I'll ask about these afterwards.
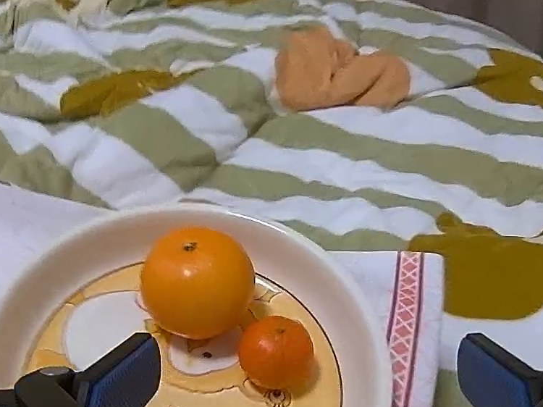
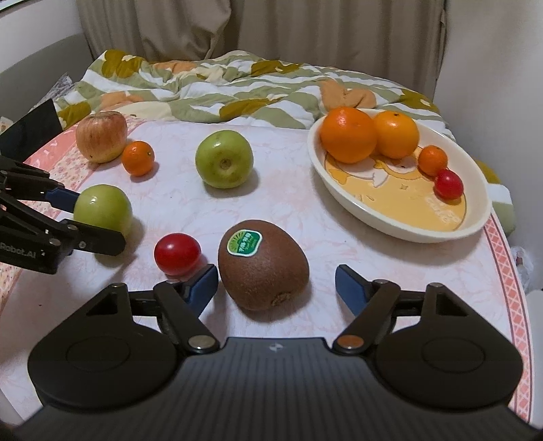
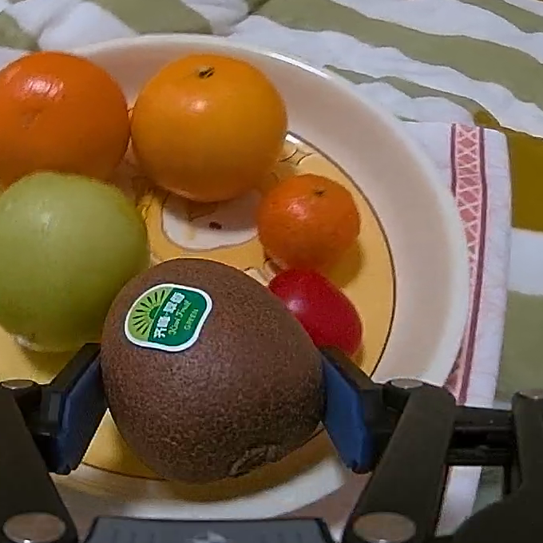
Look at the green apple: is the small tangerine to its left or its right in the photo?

right

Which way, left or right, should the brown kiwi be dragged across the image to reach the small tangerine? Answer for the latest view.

right

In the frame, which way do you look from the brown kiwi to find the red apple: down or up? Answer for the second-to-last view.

up

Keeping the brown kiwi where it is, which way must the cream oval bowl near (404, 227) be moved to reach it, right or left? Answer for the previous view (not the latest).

left

